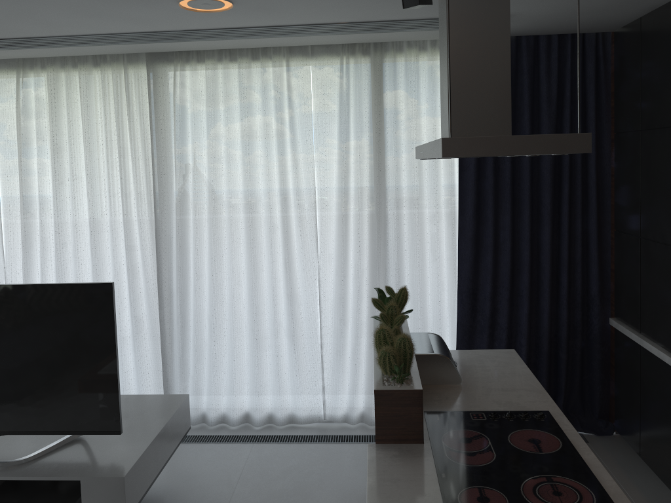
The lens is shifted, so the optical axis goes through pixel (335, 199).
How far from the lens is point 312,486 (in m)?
3.22

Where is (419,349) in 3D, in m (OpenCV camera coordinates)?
(0.39, 0.70, 2.73)

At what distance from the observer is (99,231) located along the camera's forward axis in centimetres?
398

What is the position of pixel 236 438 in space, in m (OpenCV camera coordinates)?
(-0.65, 1.58, 3.84)

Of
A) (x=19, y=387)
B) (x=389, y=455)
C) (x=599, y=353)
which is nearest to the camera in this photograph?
(x=389, y=455)

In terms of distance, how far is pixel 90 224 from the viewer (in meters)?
3.95

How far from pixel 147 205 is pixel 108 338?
150 centimetres

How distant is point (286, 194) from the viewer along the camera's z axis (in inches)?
151

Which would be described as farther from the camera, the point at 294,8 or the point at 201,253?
the point at 201,253

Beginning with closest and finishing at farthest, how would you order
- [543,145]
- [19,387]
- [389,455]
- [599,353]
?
[543,145]
[389,455]
[19,387]
[599,353]

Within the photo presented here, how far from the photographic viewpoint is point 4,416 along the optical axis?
2671 millimetres

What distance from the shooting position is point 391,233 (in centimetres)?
385

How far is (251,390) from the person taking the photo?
13.0 ft

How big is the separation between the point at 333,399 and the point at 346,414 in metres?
0.14

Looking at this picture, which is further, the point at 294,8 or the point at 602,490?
the point at 294,8

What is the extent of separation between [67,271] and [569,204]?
11.1 ft

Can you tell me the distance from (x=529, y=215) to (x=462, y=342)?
0.93m

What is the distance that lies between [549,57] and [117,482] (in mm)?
3303

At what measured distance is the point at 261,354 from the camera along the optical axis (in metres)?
3.93

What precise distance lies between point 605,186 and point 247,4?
98.2 inches

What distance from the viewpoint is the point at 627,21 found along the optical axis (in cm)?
333

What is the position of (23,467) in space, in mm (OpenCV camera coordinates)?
(-1372, 1175, 2543)

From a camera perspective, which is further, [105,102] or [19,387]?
[105,102]
